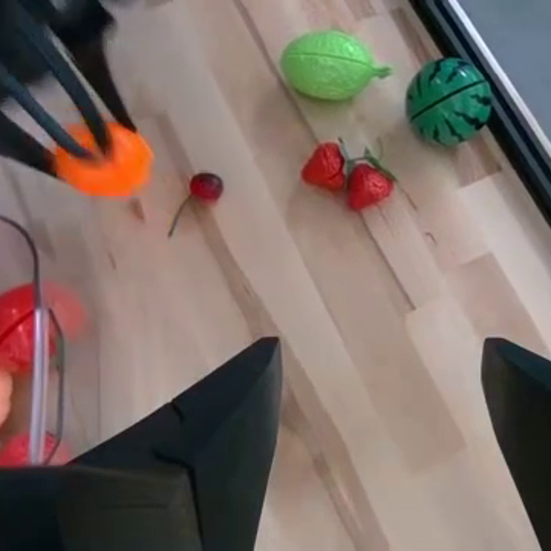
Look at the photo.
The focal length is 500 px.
Suppose a robot drags the dark green melon a little to the right. Relative to the image, is that toward the centre or away from the centre?
Answer: away from the centre
With the origin at the dark green melon and x increasing to the right in the image, is the cherry at <205, 187>'s x coordinate positive or negative?
Answer: negative
